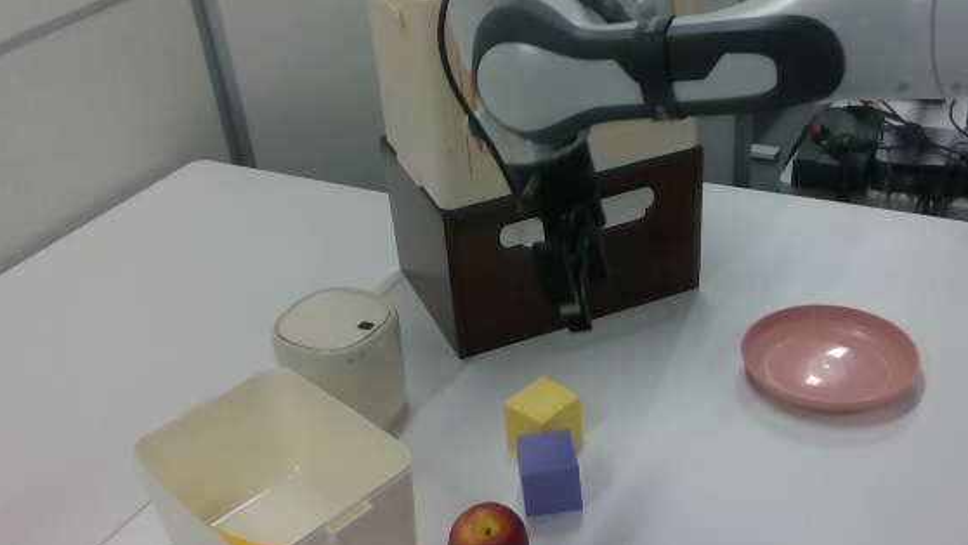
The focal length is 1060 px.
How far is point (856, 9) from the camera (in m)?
0.630
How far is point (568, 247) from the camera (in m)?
0.919
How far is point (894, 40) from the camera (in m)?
0.630
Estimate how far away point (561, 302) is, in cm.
90.9
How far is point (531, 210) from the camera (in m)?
0.914
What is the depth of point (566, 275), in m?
0.895
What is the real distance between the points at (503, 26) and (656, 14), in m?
0.133
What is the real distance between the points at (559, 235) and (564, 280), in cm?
4.2
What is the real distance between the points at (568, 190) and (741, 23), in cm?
27.4
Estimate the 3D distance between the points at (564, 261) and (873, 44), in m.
0.332
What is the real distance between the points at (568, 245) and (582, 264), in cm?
2.2
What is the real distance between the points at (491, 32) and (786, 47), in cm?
20.2
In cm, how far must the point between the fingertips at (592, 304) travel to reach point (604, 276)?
4.4
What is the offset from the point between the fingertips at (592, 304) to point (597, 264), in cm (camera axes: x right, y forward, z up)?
0.7, 2.6, 3.8
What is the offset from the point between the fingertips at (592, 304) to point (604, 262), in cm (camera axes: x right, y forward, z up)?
1.4, 2.3, 4.0
